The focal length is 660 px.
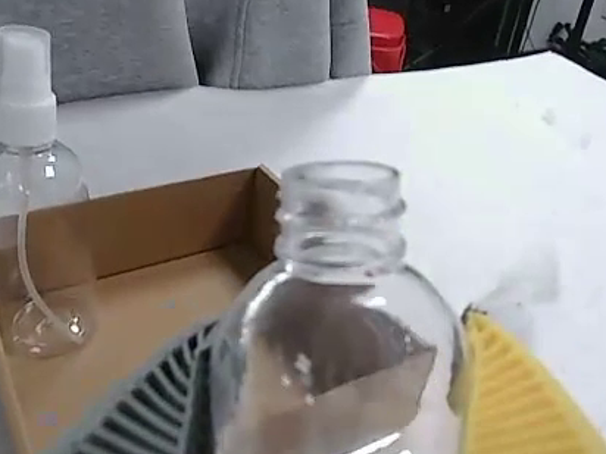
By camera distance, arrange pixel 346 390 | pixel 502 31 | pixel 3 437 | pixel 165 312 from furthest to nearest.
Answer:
pixel 502 31
pixel 165 312
pixel 3 437
pixel 346 390

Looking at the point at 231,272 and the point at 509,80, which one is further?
the point at 509,80

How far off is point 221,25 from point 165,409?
459 millimetres

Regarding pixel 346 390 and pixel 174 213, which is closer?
pixel 346 390

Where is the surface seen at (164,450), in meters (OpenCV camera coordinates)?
(-0.018, 0.029, 0.087)

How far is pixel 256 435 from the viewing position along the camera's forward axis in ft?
0.32

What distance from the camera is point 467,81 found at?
62.5cm

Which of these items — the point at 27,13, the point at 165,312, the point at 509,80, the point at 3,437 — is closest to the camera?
the point at 3,437

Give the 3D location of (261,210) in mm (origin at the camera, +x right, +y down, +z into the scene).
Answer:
(-23, -9, 370)

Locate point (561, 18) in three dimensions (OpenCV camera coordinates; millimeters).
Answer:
(726, -587, 1829)

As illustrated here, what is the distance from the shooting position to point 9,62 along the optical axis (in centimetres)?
23.1

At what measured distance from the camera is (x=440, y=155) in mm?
500

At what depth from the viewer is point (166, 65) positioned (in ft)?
1.61

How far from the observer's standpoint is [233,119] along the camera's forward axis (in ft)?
1.68

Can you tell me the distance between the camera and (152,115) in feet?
1.65

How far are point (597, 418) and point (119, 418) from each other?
10.90 inches

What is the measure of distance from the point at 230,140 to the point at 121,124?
8.1cm

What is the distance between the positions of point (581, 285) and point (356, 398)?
0.33 metres

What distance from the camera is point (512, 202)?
1.492 ft

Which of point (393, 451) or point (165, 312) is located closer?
point (393, 451)

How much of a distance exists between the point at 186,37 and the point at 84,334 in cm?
26.7

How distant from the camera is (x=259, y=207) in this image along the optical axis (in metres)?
0.37

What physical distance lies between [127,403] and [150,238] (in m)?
0.27
